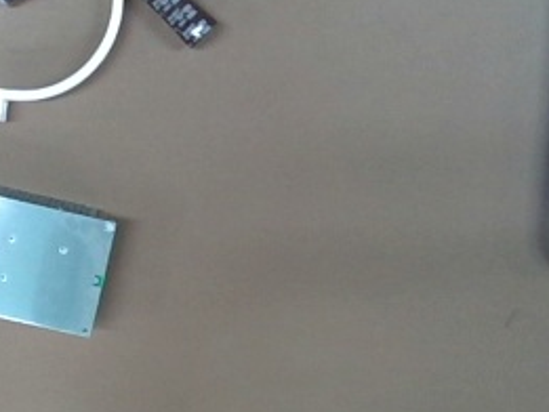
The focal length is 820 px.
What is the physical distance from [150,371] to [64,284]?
119 millimetres

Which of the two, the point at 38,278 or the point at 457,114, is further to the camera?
the point at 457,114

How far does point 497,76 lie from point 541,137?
64mm

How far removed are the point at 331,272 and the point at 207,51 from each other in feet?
0.70

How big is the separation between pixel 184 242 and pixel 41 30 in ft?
0.69

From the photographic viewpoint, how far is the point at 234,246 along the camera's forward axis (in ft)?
2.26

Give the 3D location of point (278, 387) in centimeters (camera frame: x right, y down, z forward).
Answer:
(0.1, 15.6, 72.3)

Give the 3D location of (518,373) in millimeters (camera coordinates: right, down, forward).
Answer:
(203, 142, 755)

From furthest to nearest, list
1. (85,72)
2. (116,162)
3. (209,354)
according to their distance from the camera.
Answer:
(209,354) > (116,162) > (85,72)

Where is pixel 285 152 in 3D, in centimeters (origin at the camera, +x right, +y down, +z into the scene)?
(0.6, -4.4, 67.9)

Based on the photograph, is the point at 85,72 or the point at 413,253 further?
the point at 413,253

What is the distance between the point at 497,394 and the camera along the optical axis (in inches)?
29.78

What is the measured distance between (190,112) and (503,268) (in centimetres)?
29.5

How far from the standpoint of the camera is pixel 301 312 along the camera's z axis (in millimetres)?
711

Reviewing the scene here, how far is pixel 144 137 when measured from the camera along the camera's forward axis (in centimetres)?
65.7

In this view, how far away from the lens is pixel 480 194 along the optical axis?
715mm

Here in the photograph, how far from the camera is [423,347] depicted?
0.74m

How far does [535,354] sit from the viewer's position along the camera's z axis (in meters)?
0.75

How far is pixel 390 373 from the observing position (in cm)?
73.6

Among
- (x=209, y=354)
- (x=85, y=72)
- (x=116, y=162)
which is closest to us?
(x=85, y=72)

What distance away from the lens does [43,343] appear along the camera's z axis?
2.232ft

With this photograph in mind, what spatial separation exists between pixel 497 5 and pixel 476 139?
0.11 m
